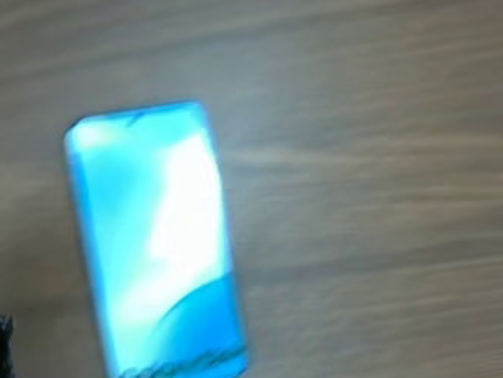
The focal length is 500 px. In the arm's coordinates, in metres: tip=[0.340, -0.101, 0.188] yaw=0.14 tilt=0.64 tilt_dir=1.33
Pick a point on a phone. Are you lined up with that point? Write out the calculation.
Phone: pixel (137, 150)
Where the gripper would land if lowered vertically: (157, 274)
Gap right in the image ≈ -0.013 m
Gap up in the image ≈ 0.070 m
Image right, in the arm's axes = (cos(yaw), sin(yaw)) = (cos(0.14), sin(0.14)) = (0.990, 0.140)
Image up, in the arm's axes = (-sin(yaw), cos(yaw)) = (-0.140, 0.990)
Move = gap right * image right + gap up * image up = -0.013 * (0.990, 0.140) + 0.070 * (-0.140, 0.990) = (-0.023, 0.067) m
New position = tip + move = (0.340, -0.101) + (-0.023, 0.067) = (0.317, -0.034) m
Distance to move = sqrt((-0.023)^2 + 0.067^2) = 0.071 m
Lined up (within 0.02 m)? 0.071 >= 0.02, so no
